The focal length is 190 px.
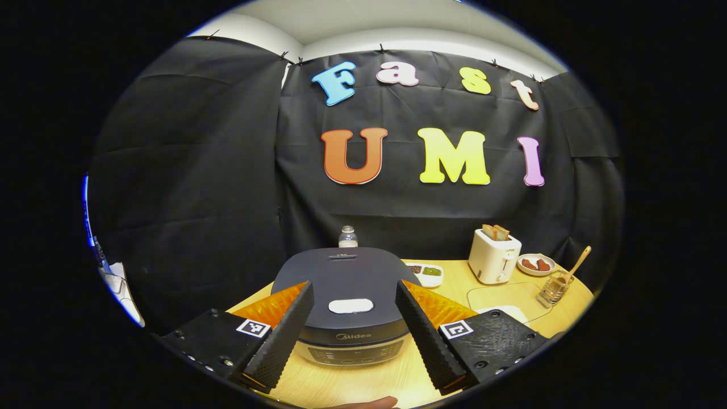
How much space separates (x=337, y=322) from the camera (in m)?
0.18

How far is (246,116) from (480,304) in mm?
1228

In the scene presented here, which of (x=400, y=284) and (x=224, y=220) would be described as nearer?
(x=400, y=284)

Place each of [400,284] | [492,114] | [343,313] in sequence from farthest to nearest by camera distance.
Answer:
1. [492,114]
2. [343,313]
3. [400,284]

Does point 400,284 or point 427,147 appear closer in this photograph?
point 400,284

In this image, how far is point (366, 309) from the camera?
20.2cm

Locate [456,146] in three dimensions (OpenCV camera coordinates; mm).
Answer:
(414, -294, 690)

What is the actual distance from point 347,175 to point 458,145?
52.5cm

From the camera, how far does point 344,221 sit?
31.82 inches

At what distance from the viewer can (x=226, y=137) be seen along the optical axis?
1.931 ft

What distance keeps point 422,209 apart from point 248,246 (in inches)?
32.40

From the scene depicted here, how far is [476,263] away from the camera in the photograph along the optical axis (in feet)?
1.70

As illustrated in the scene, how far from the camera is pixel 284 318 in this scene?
0.255 ft

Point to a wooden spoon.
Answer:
(580,261)

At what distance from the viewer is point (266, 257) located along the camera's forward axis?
2.616 ft

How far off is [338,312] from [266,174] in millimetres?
817

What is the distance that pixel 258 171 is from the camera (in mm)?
758

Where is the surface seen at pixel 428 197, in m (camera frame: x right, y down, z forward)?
(0.280, -0.039, 0.739)
